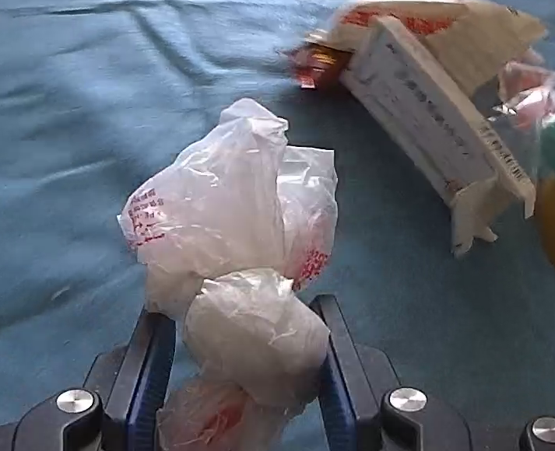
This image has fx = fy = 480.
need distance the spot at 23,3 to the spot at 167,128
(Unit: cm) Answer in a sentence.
The spot at 23,3 and the spot at 167,128 are 19.3 cm apart.
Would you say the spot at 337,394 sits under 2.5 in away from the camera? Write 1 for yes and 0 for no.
0
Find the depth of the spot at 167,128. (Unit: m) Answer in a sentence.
Measured from the camera, the spot at 167,128 is 0.248 m away.
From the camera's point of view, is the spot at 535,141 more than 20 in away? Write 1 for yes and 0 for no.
0
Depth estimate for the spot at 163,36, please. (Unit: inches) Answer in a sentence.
The camera sees the spot at 163,36 at a depth of 11.8 in.
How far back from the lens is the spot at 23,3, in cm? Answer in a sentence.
The camera is separated from the spot at 23,3 by 30.7 cm.
